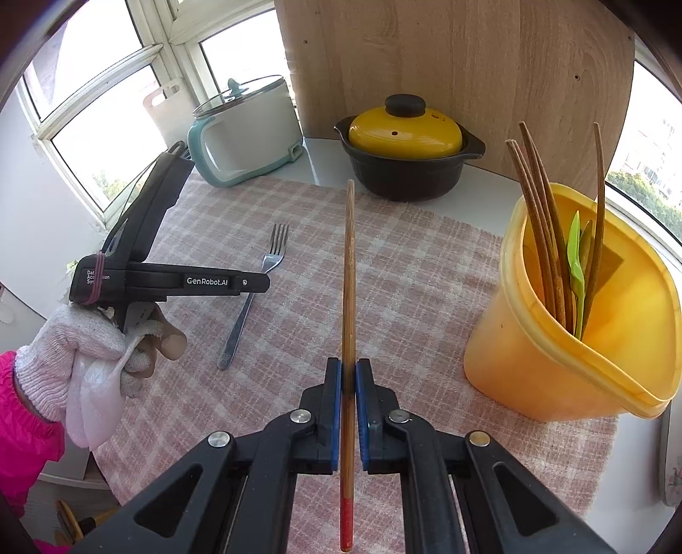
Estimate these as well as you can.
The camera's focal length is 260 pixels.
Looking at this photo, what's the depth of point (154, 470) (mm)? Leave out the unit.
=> 185
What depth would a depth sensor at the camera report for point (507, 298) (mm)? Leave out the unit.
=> 94
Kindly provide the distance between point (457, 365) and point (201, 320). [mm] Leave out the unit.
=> 275
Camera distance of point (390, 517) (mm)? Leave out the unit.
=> 152
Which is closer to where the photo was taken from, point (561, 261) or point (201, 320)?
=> point (561, 261)
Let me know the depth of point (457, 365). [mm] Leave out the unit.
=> 209
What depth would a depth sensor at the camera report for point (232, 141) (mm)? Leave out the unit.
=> 330
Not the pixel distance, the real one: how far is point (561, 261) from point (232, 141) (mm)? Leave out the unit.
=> 434
